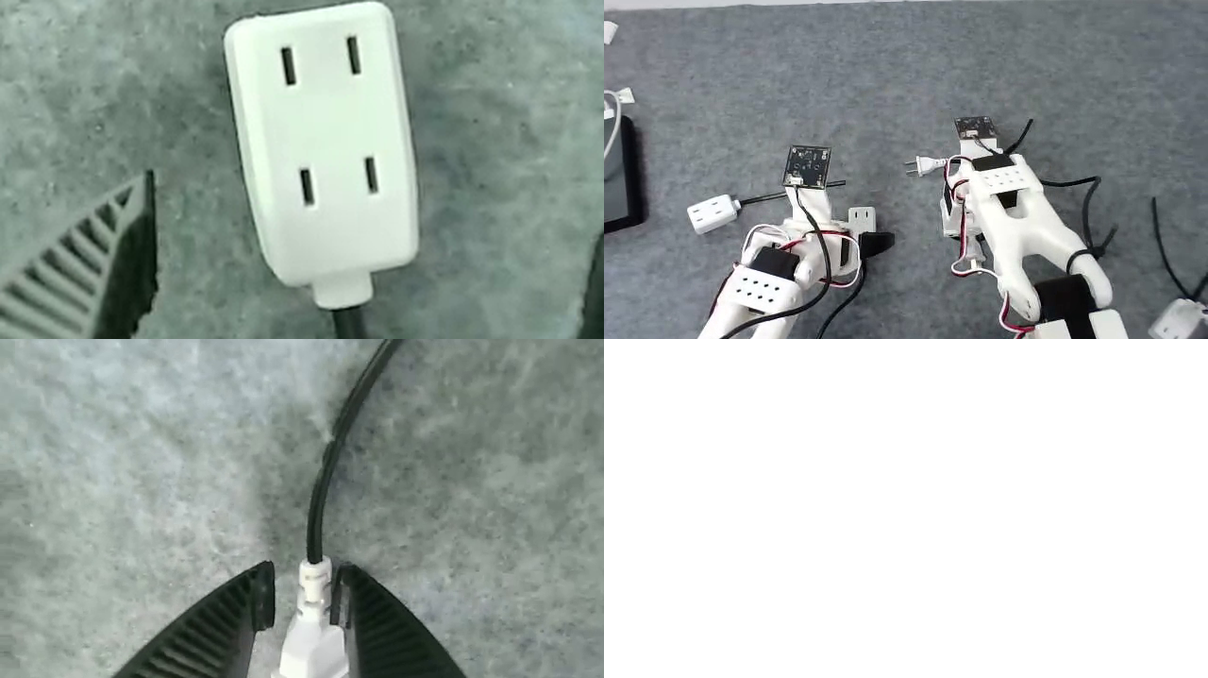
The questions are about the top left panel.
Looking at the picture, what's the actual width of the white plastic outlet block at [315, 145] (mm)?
31

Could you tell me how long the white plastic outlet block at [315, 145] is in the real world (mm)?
56

